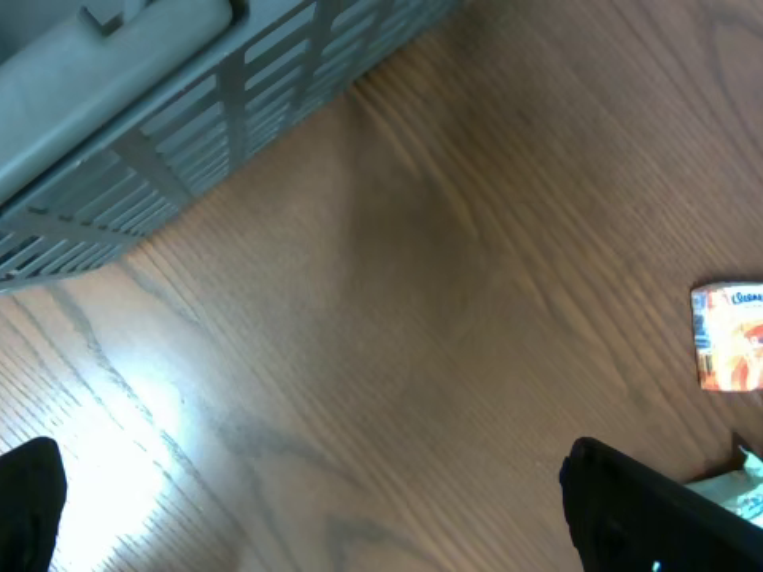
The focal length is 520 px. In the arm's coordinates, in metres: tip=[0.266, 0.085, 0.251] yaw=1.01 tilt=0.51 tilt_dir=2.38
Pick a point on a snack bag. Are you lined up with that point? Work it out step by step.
Snack bag: at (738, 309)
Going straight down, the gripper lands at: (265, 352)
Error right in the image ≈ 0.325 m
Error up in the image ≈ 0.034 m
Image right, in the arm's axes = (cos(yaw), sin(yaw)) = (cos(1.01), sin(1.01)) = (0.532, 0.847)
Image up, in the arm's axes = (-sin(yaw), cos(yaw)) = (-0.847, 0.532)
Move = error right × image right + error up × image up = 0.325 × (0.532, 0.847) + 0.034 × (-0.847, 0.532) = (0.144, 0.293) m
Target = tip + move = (0.266, 0.085) + (0.144, 0.293) = (0.410, 0.378) m
Distance to move = √(0.144² + 0.293²) = 0.326 m
Lined up (within 0.02 m)? 0.326 ≥ 0.02, so no
